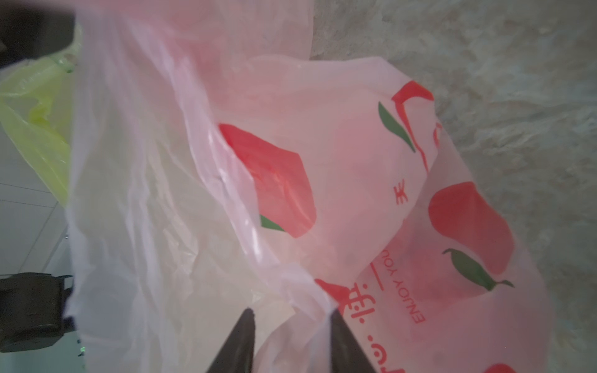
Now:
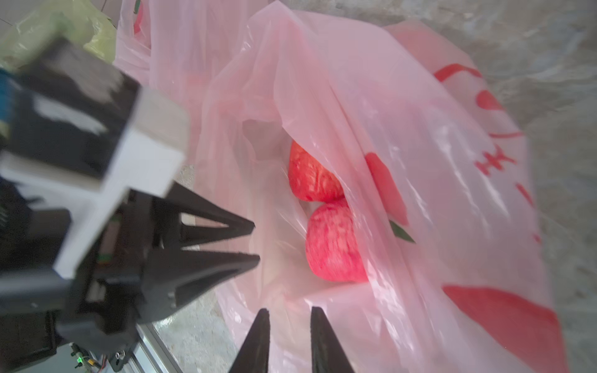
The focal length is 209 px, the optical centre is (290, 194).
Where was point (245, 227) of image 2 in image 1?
moved
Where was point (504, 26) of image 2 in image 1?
out of view
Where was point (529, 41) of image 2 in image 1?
out of view
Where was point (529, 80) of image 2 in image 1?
out of view
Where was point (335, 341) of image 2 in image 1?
on the gripper
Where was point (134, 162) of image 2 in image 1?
moved
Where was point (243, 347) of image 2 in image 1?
on the gripper
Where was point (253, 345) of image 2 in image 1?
on the gripper
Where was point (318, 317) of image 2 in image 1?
on the gripper
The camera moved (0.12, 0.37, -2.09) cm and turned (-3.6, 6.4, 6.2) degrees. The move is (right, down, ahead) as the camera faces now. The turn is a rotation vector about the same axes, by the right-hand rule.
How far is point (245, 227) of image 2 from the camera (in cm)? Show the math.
Match in image 1: it moved, so can't triangulate
Depth by eye ≈ 19.0 cm
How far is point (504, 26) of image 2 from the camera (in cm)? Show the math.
Match in image 1: out of view, so can't triangulate
Depth by eye ≈ 20.3 cm
